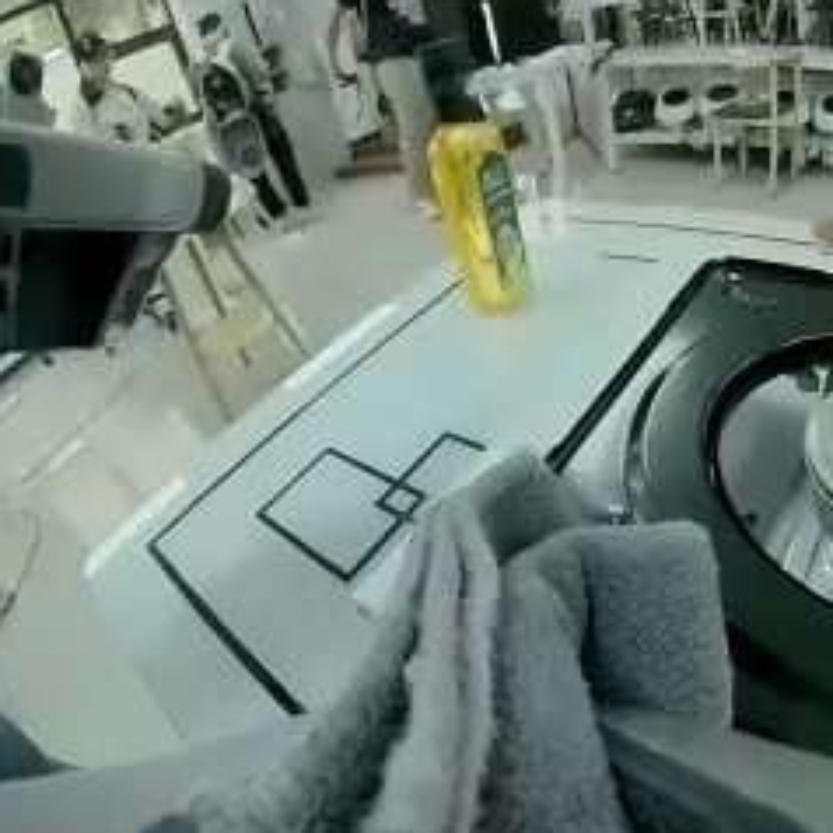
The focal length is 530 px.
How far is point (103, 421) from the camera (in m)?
2.460
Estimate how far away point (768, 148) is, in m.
2.730
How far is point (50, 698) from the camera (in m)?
1.309
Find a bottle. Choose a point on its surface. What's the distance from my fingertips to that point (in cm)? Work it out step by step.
Where the fingertips would meet: at (444, 689), depth ≈ 10.7 cm
Bottle: at (474, 180), depth ≈ 36.1 cm
Ahead = object depth - fingertip depth = 36.1 - 10.7 = 25.4 cm
Right of the fingertips ≈ 0.5 cm
Down from the fingertips ≈ -24.3 cm
Total distance = sqrt(ahead^2 + right^2 + down^2) = sqrt(25.4^2 + 0.5^2 + (-24.3)^2) = 35.2 cm
